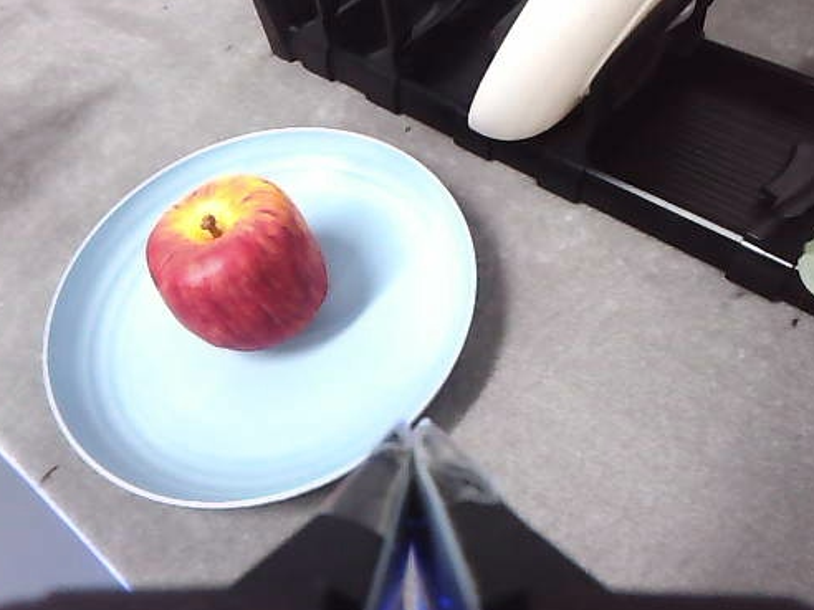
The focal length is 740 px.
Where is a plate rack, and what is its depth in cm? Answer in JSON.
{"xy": [699, 124], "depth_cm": 37.7}
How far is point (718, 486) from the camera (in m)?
0.287
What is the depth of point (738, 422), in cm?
29.9
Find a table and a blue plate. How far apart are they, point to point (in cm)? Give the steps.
Table: at (649, 387), depth: about 31.2 cm
Blue plate: at (369, 387), depth: about 32.6 cm
Gap across the image: about 11.8 cm
Depth gap = 32.6 - 31.2 = 1.4 cm
Distance = sqrt(gap across the image^2 + depth gap^2) = sqrt(11.8^2 + 1.4^2) = 11.9 cm
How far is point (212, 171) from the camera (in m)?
0.395
